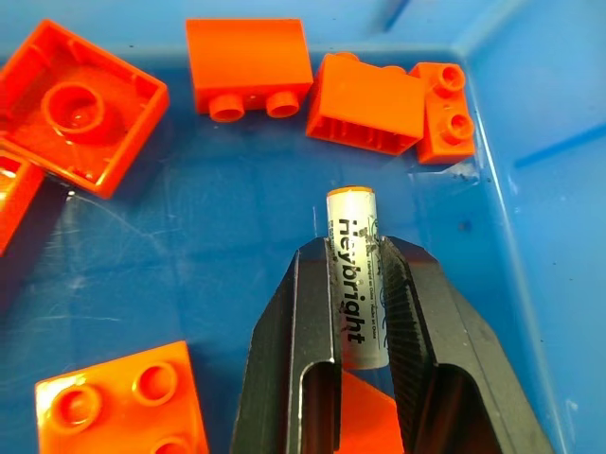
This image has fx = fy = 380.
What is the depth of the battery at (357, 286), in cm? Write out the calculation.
True span ≈ 5.0 cm
Edges: (349, 188), (365, 368)
Apparent span = √((365 - 349)² + (368 - 188)²) = 181 px
Distance = focal length · true span / apparent span = 380 · 5.0 / 181 = 10.5 cm
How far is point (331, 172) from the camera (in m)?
0.12
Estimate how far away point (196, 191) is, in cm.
11.3
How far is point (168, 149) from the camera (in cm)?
11.2
